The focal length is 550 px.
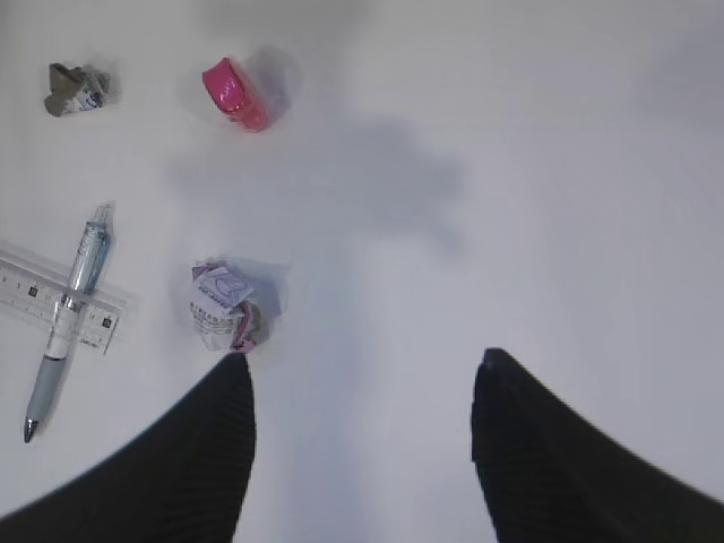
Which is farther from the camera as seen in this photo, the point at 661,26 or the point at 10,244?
the point at 10,244

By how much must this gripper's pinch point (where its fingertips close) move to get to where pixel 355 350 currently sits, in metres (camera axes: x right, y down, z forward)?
(-0.004, 0.033, 0.203)

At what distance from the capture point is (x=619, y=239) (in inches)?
12.11

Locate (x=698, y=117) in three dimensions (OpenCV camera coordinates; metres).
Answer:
(0.181, -0.072, 0.303)

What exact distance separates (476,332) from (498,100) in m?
0.132

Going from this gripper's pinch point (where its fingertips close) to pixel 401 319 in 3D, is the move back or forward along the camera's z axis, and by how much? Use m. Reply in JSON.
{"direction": "forward", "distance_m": 0.200}

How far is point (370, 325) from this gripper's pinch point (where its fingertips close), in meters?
0.203

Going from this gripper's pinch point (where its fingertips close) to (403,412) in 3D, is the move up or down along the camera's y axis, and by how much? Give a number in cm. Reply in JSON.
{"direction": "down", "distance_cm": 6.9}

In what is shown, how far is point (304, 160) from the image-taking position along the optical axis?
0.329m

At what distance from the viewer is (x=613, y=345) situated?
308 mm

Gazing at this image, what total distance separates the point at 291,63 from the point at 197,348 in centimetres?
17.9

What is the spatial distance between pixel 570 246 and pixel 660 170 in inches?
2.45

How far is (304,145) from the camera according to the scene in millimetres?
329

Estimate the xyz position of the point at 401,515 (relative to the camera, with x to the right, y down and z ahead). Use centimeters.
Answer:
(2.1, 15.3, 32.1)

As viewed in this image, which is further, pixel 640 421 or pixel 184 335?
pixel 184 335

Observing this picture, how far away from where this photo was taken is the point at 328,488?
1.069ft

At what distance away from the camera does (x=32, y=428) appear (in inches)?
13.21

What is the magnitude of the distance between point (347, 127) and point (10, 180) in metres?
0.214

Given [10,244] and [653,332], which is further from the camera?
[10,244]

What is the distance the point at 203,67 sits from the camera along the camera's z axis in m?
0.336

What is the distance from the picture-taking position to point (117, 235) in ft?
1.118

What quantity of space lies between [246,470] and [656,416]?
0.271m

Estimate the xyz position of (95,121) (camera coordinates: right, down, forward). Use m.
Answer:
(-0.165, -0.079, 0.343)

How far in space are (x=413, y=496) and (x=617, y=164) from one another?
219 millimetres

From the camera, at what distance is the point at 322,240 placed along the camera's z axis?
32.7 cm
